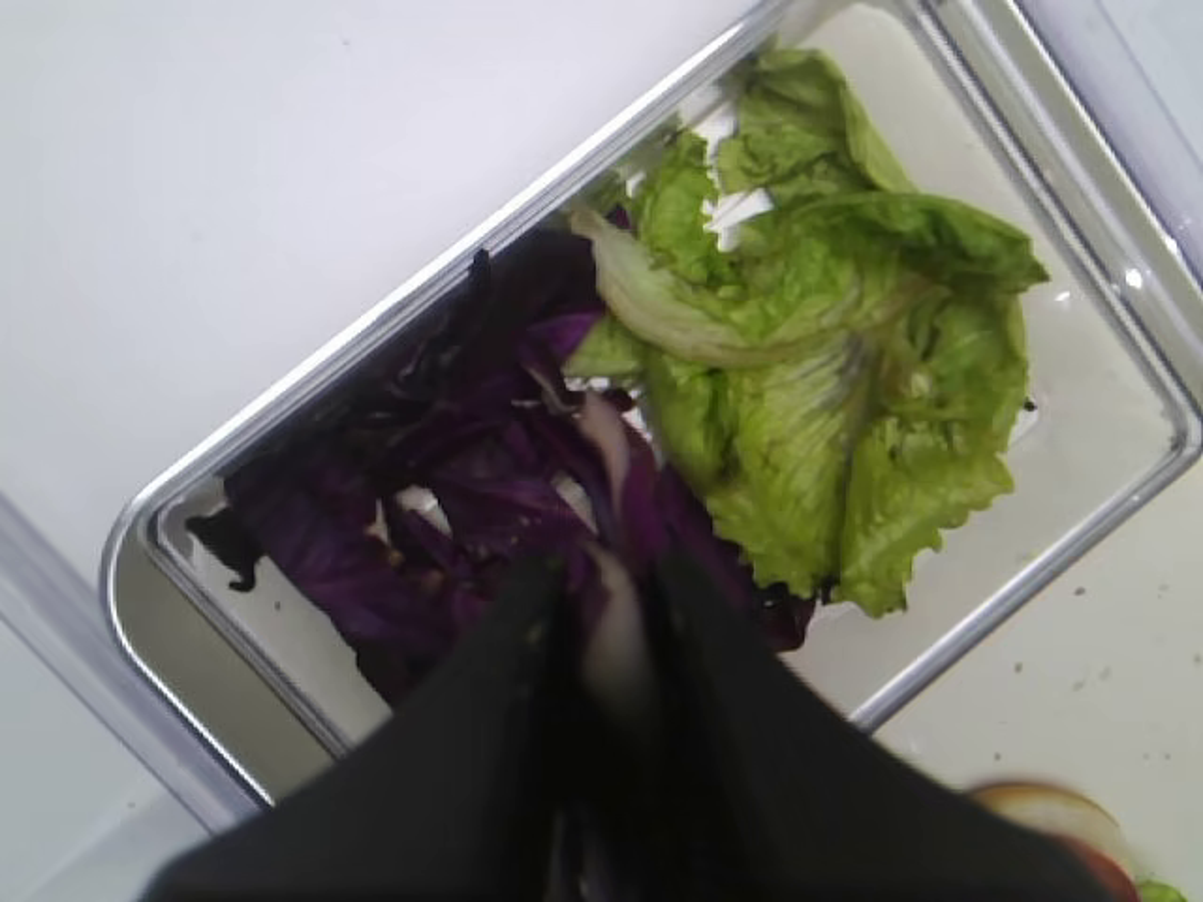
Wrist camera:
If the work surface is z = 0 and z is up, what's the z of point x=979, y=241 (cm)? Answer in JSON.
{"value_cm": 3.8}
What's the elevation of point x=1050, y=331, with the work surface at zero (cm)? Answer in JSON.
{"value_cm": 0.0}
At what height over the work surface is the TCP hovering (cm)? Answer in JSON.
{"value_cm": 11.5}
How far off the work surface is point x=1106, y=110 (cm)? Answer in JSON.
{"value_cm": 1.6}
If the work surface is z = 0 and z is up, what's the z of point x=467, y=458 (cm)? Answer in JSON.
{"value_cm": 1.6}
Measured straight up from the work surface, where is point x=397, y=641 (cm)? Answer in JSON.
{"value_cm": 2.5}
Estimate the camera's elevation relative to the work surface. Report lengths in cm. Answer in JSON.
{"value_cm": 23.2}
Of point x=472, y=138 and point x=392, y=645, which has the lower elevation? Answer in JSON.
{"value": "point x=472, y=138"}
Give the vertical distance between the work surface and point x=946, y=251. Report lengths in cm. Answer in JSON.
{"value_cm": 3.4}
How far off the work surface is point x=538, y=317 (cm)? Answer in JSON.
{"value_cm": 2.3}
